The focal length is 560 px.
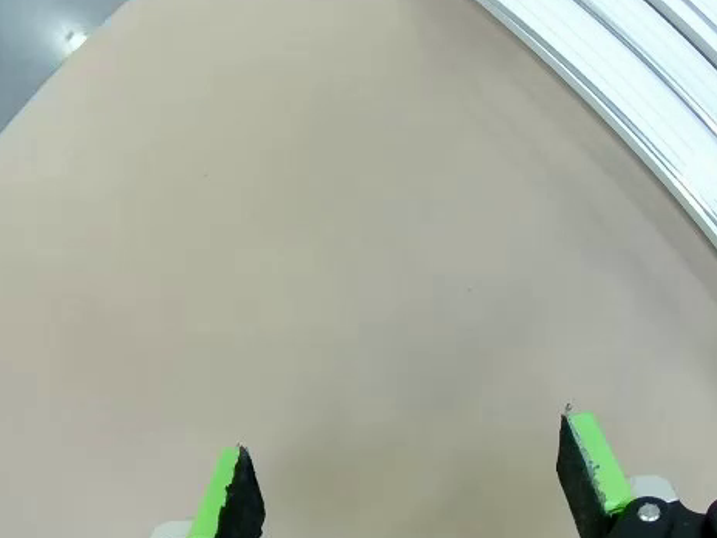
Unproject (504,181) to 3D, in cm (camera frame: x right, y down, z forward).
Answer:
(6.6, -4.0, 24.7)

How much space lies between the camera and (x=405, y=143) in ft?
0.847

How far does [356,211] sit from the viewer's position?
25.9 centimetres

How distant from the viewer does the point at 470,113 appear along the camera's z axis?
0.254 meters

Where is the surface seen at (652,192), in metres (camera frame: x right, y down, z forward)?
(0.135, -0.036, 0.232)

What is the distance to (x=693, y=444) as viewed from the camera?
214mm

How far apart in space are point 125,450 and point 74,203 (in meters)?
0.142

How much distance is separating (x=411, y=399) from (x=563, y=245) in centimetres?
9.6

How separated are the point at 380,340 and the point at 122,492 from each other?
16.3cm

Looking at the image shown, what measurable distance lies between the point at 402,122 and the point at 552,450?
0.543 ft

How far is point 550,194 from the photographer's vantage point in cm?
24.2

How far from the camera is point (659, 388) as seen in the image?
8.70 inches

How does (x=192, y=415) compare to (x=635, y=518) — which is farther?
(x=192, y=415)

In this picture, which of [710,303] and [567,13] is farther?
[567,13]

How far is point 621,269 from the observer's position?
231 millimetres

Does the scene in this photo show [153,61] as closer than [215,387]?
No

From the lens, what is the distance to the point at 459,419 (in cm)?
23.8

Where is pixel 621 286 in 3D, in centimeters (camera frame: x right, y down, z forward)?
(11.7, 0.8, 23.0)

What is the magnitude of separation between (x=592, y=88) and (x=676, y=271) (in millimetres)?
92

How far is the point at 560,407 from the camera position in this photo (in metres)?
0.230

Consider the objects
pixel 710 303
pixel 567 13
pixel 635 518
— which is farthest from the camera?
pixel 567 13

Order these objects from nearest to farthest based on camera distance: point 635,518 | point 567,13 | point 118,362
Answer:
point 635,518
point 567,13
point 118,362

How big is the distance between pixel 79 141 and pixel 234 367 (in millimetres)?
166
